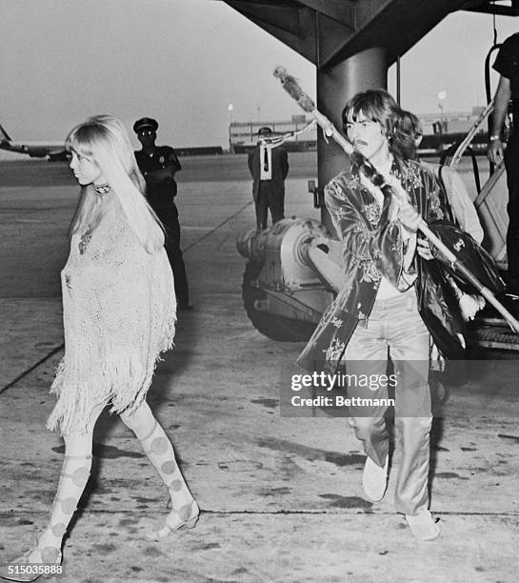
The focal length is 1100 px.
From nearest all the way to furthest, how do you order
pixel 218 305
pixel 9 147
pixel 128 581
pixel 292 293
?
pixel 128 581 < pixel 292 293 < pixel 218 305 < pixel 9 147

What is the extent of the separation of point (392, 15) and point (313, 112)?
3119mm

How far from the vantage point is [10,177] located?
46406 mm

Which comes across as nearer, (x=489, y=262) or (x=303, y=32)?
(x=489, y=262)

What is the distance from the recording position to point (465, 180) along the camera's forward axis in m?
29.0

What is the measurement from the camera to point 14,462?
5.43 m

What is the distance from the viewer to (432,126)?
42.1 metres

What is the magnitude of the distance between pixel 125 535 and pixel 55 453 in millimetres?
1333

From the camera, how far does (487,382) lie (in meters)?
7.03

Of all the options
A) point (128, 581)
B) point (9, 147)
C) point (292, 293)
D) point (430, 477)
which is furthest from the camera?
point (9, 147)

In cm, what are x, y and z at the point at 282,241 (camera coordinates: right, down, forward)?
(16, -34, 762)

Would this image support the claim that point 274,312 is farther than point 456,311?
Yes

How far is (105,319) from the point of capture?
390 cm

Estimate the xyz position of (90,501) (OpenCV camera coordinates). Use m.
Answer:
(-0.73, 0.91, 4.78)

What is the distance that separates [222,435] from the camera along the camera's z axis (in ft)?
19.3

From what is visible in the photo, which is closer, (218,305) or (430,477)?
(430,477)

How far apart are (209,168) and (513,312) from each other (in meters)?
45.3

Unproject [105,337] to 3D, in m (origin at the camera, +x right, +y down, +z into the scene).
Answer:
(-0.55, 0.16, 3.91)

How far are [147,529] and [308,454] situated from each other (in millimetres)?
1280

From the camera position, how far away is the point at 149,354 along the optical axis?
158 inches

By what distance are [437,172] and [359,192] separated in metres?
1.06

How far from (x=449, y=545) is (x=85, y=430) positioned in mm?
1445

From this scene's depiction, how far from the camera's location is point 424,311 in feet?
13.9
